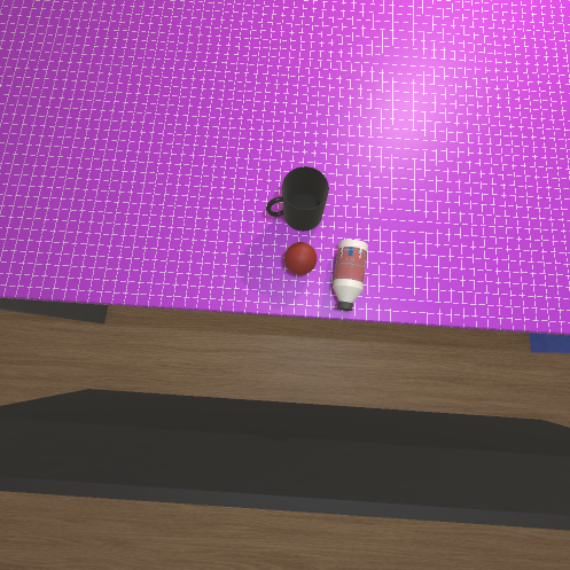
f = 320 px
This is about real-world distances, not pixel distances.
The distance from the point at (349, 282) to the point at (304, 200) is 21.9cm.
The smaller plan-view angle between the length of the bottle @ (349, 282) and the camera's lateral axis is 81°.
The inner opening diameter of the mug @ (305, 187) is 8.5cm.
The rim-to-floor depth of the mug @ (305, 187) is 10.1cm.
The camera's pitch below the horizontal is 78°.
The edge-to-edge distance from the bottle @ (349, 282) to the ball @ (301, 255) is 3.9cm.
